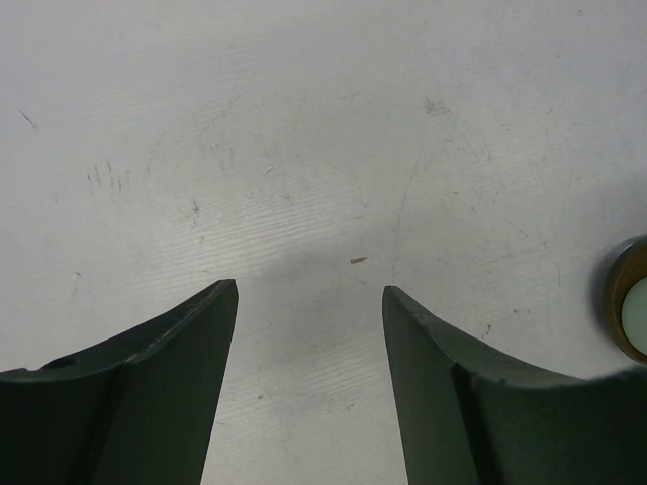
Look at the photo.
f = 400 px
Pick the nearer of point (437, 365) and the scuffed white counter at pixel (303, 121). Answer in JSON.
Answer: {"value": "point (437, 365)"}
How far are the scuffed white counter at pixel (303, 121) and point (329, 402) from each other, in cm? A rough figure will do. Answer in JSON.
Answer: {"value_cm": 21}
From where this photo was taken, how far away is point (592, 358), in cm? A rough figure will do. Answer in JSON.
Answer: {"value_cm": 31}
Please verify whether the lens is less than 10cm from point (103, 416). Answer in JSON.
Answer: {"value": true}
